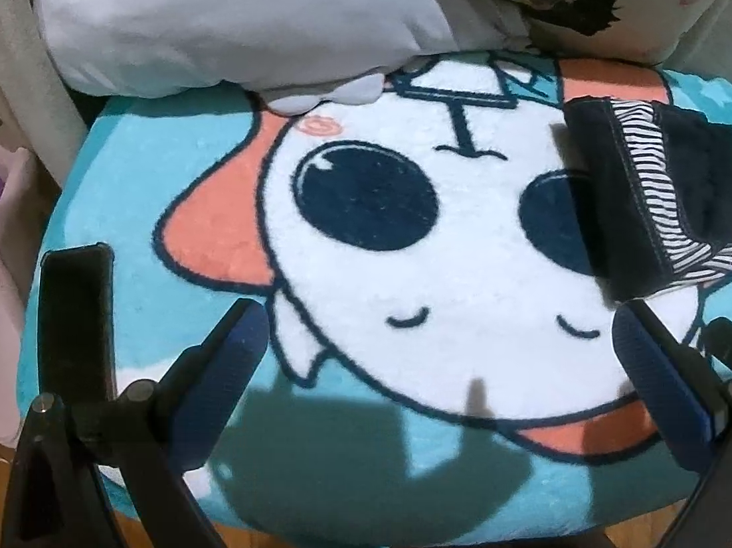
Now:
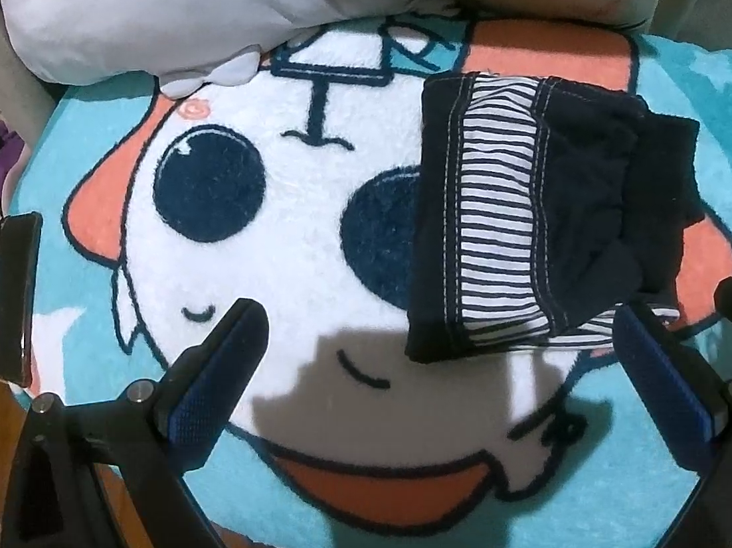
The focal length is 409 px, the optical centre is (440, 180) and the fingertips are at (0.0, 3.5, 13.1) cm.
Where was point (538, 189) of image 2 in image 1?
[671, 173]
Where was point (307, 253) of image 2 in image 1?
[500, 243]
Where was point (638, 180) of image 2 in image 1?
[716, 165]
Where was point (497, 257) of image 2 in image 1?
[665, 217]
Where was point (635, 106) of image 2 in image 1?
[703, 118]
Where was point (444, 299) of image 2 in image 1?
[652, 245]
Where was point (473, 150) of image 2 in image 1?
[635, 148]
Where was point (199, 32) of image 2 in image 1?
[351, 44]
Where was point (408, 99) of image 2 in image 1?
[537, 118]
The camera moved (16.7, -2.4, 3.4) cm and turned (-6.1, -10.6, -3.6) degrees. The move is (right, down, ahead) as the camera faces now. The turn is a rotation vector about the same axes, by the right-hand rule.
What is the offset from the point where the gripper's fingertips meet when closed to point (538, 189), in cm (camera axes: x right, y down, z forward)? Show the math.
Match in image 1: (671, 173)
Lens distortion: too large to triangulate
Depth by eye ≈ 19.4 cm
Right of the camera = (x - centre x) * depth / focal length = (538 - 440) * 19.4 / 409 = 4.6 cm
Down from the camera = (y - centre y) * depth / focal length = (189 - 180) * 19.4 / 409 = 0.4 cm
From the fingertips = (right, down, depth) - fingertips = (4.6, 0.4, 19.4) - (0.0, 3.5, 13.1) = (4.6, -3.1, 6.3) cm
If I closed now, would that point be between the fingertips? no
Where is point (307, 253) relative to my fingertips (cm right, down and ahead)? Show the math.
Match in image 1: (500, 243)
Lens distortion: small
Without the rotation = (500, 243) rotated by (6.1, 10.6, 3.6) degrees = (576, 207)
Shift in x = 576 - 307 = 269 px
Pixels from centre = 576 - 440 = 136 px
Depth = (focal length * move right - pixels from centre * move ahead) / shift = (409 * 16.7 - 136 * 3.4) / 269 = (6830.3 - 462.4) / 269 = 6367.9 / 269 = 23.7 cm
Right of the camera ≈ -8.1 cm
Down from the camera ≈ 4.5 cm
From the fingertips = (right, down, depth) - fingertips = (-8.1, 4.5, 23.7) - (0.0, 3.5, 13.1) = (-8.1, 1.0, 10.6) cm
If I closed now, would that point be between the fingertips? no
